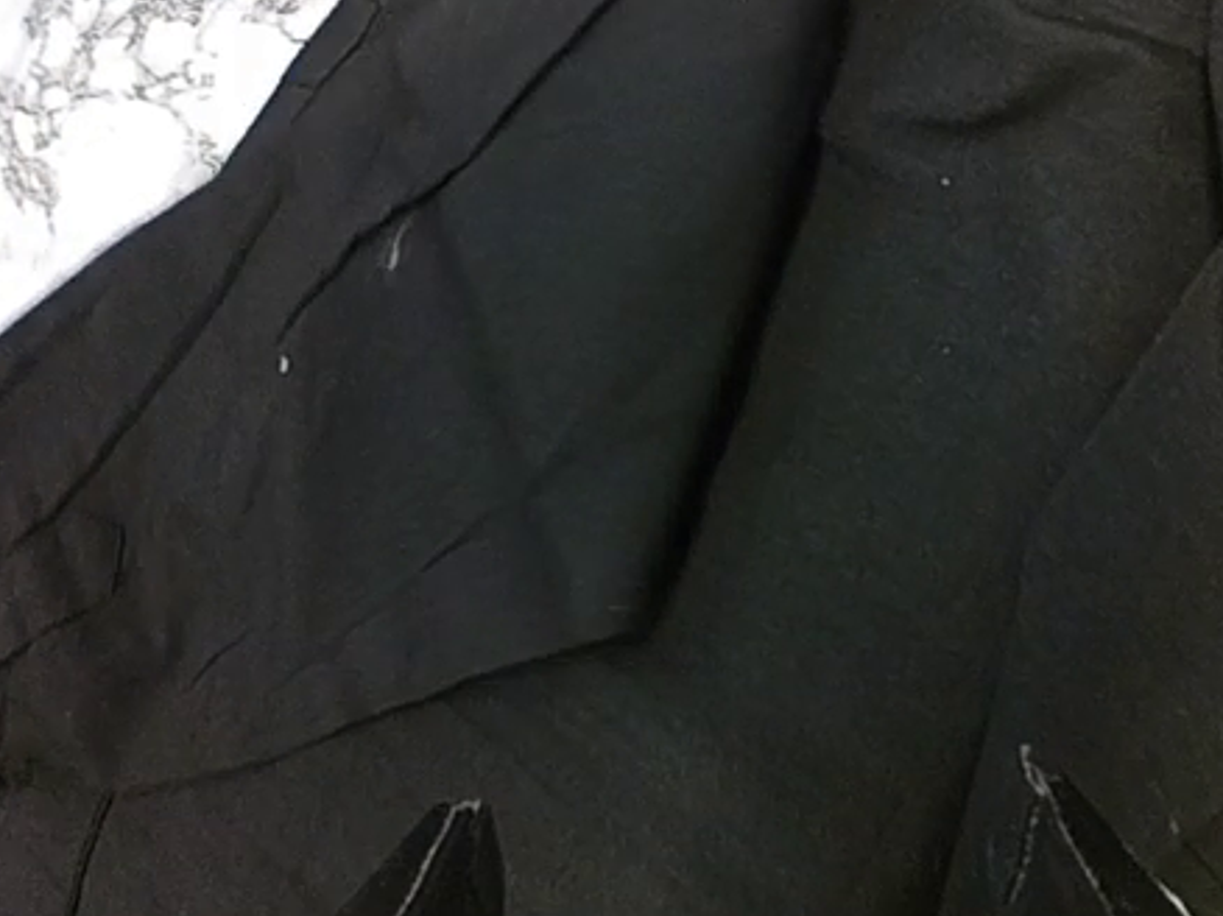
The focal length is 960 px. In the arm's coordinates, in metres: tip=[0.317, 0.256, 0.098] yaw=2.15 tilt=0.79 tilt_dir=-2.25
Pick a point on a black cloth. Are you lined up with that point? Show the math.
Black cloth: pixel (894, 272)
Where the gripper would land if lowered straight down: (857, 756)
Offset right in the image ≈ 0.012 m
Offset up in the image ≈ 0.096 m
Image right, in the arm's axes = (cos(yaw), sin(yaw)) = (cos(2.15), sin(2.15)) = (-0.547, 0.837)
Image up, in the arm's axes = (-sin(yaw), cos(yaw)) = (-0.837, -0.547)
Move = offset right × image right + offset up × image up = 0.012 × (-0.547, 0.837) + 0.096 × (-0.837, -0.547) = (-0.087, -0.042) m
New position = tip + move = (0.317, 0.256) + (-0.087, -0.042) = (0.230, 0.214) m
Distance to move = √((-0.087)² + (-0.042)²) = 0.097 m
Lined up (within 0.02 m)? 0.097 ≥ 0.02, so no
